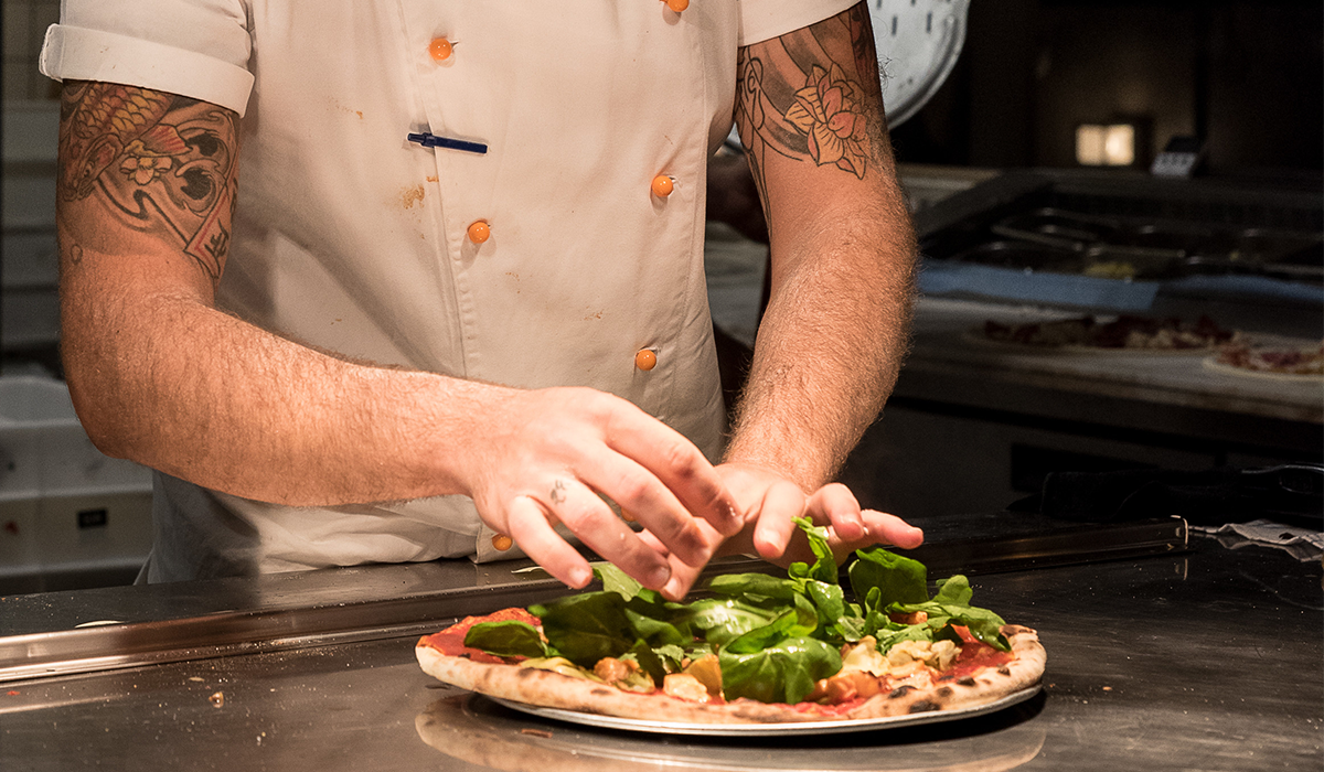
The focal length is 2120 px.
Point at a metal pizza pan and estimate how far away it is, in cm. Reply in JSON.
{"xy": [769, 727], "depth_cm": 96.3}
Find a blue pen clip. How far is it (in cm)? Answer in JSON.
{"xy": [446, 142], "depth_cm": 132.0}
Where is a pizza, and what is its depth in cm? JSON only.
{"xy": [748, 646], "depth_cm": 100.1}
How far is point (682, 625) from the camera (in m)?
1.052
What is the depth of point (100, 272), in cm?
120.1
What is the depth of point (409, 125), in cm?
131.9
